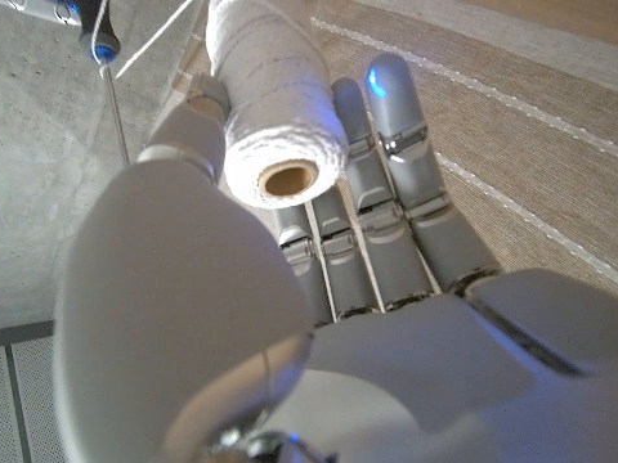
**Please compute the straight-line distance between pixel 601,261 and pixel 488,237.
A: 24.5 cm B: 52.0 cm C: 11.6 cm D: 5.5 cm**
C

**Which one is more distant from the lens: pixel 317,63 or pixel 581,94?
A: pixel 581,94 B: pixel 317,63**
A

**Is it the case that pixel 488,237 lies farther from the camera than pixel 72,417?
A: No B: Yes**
B

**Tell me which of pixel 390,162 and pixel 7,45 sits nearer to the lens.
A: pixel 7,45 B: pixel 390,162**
B

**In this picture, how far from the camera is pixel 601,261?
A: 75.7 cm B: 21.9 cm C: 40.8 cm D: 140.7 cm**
C

